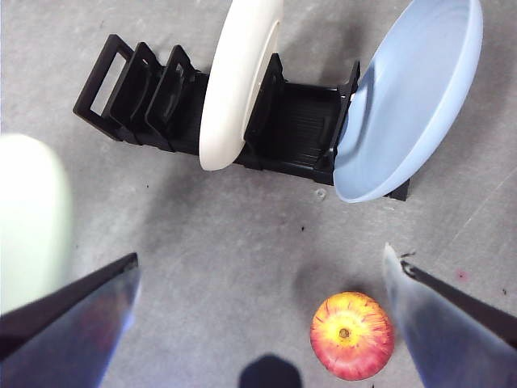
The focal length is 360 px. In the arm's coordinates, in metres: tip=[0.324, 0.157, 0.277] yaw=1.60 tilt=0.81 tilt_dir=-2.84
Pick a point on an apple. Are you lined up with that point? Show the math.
Apple: pixel (352, 339)
Where the gripper would land if it went straight down: (324, 313)
Gap right in the image ≈ 0.021 m
Gap up in the image ≈ -0.020 m
Image right, in the arm's axes = (cos(yaw), sin(yaw)) = (cos(1.60), sin(1.60)) = (-0.029, 1.000)
Image up, in the arm's axes = (-sin(yaw), cos(yaw)) = (-1.000, -0.029)
Move = gap right × image right + gap up × image up = 0.021 × (-0.029, 1.000) + (-0.020) × (-1.000, -0.029) = (0.019, 0.022) m
New position = tip + move = (0.324, 0.157) + (0.019, 0.022) = (0.343, 0.179) m
Length of the move = √(0.019² + 0.022²) = 0.029 m
Lined up (within 0.02 m)? 0.029 ≥ 0.02, so no
